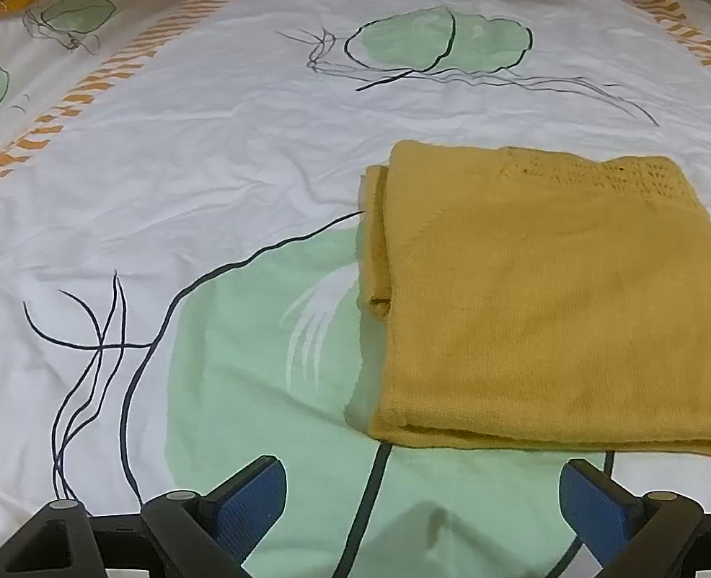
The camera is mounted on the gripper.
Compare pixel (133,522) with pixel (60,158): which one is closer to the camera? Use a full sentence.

Of the two, pixel (133,522) and pixel (60,158), the one nearest the camera is pixel (133,522).

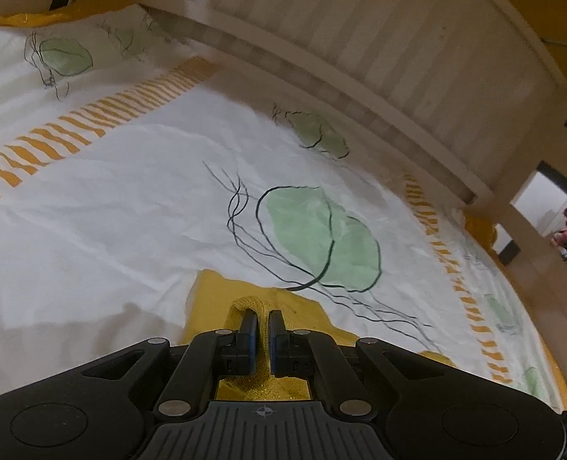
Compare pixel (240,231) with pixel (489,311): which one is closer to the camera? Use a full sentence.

Of the two, pixel (240,231) and pixel (489,311), the one nearest the camera is pixel (240,231).

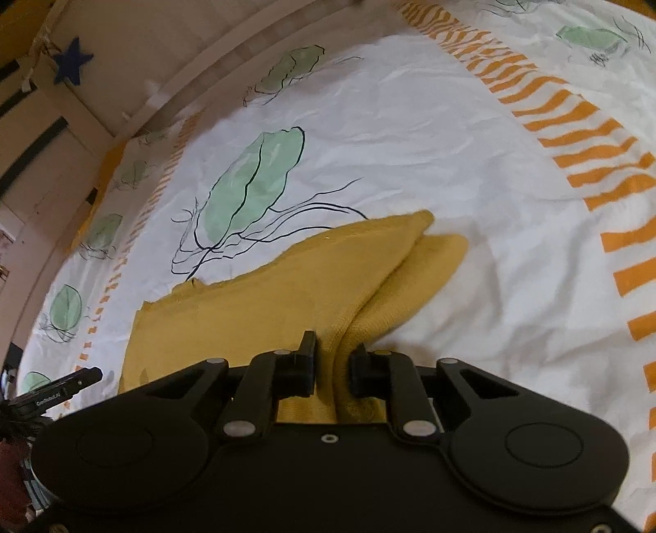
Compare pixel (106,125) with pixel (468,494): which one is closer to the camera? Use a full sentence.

Of the two, pixel (106,125) and pixel (468,494), the one nearest the camera is pixel (468,494).

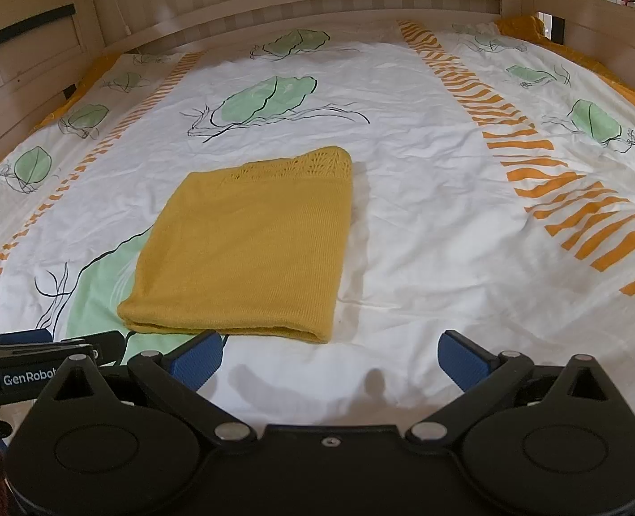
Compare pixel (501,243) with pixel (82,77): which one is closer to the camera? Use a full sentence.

Of the two, pixel (501,243) and pixel (82,77), the one nearest the camera is pixel (501,243).

